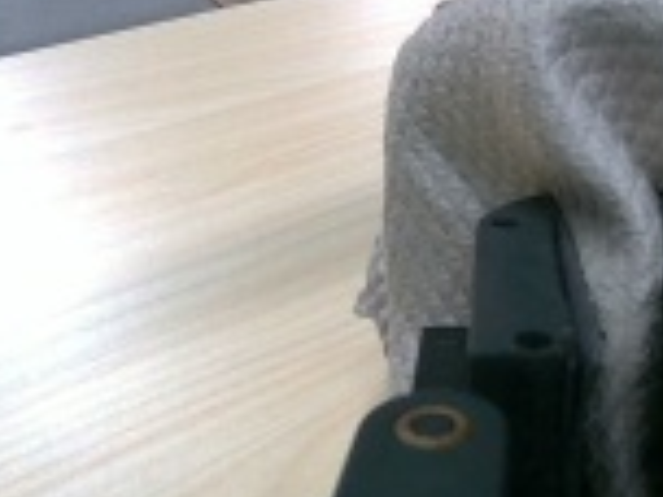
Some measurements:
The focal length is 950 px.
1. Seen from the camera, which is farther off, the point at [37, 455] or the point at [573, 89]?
the point at [37, 455]
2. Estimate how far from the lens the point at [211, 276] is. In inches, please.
14.4 inches
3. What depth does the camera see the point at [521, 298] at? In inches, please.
3.2 inches
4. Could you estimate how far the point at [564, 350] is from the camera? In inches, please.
2.9 inches
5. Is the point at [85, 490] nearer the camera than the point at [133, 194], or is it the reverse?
the point at [85, 490]
